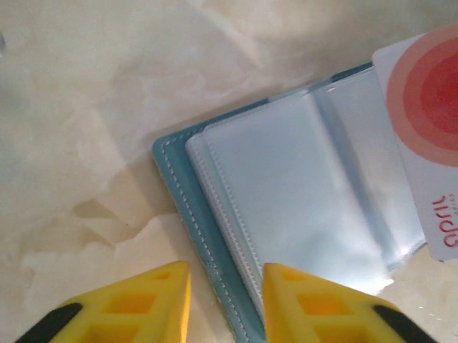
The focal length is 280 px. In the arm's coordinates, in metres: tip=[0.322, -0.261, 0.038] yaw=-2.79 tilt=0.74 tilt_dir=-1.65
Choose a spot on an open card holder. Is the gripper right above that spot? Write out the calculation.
Open card holder: at (286, 207)
Spot straight below the gripper: (208, 268)
Error right in the image ≈ 0.033 m
Error up in the image ≈ 0.025 m
Image right, in the arm's axes = (cos(yaw), sin(yaw)) = (cos(-2.79), sin(-2.79)) = (-0.939, -0.344)
Image up, in the arm's axes = (-sin(yaw), cos(yaw)) = (0.344, -0.939)
Move = error right × image right + error up × image up = 0.033 × (-0.939, -0.344) + 0.025 × (0.344, -0.939) = (-0.022, -0.035) m
Goal = tip + move = (0.322, -0.261) + (-0.022, -0.035) = (0.300, -0.296) m
Length of the move = √((-0.022)² + (-0.035)²) = 0.041 m
Lined up (within 0.02 m)? 0.041 ≥ 0.02, so no
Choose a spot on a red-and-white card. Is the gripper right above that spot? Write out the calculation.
Red-and-white card: at (422, 128)
Spot straight below the gripper: (208, 268)
Error right in the image ≈ 0.071 m
Error up in the image ≈ 0.054 m
Image right, in the arm's axes = (cos(yaw), sin(yaw)) = (cos(-2.79), sin(-2.79)) = (-0.939, -0.344)
Image up, in the arm's axes = (-sin(yaw), cos(yaw)) = (0.344, -0.939)
Move = error right × image right + error up × image up = 0.071 × (-0.939, -0.344) + 0.054 × (0.344, -0.939) = (-0.048, -0.075) m
Goal = tip + move = (0.322, -0.261) + (-0.048, -0.075) = (0.274, -0.336) m
Length of the move = √((-0.048)² + (-0.075)²) = 0.089 m
Lined up (within 0.02 m)? 0.089 ≥ 0.02, so no
